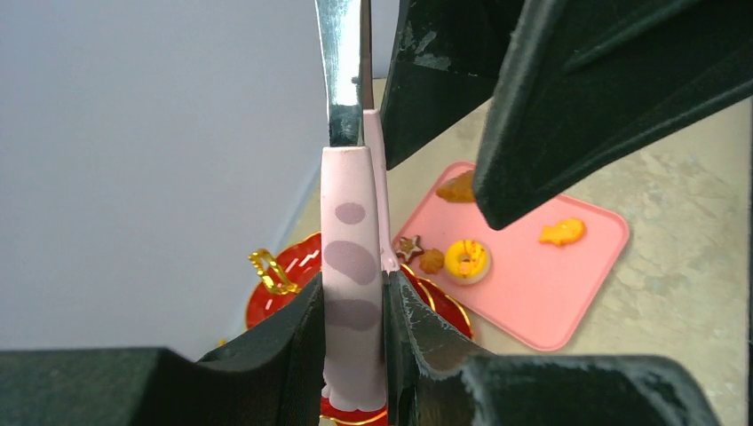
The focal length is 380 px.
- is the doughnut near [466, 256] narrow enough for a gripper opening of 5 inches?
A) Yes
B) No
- A
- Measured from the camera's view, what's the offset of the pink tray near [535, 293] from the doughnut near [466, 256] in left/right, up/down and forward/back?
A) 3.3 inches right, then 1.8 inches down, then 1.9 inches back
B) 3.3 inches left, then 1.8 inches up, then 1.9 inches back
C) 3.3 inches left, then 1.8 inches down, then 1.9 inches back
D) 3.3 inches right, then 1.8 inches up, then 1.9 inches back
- A
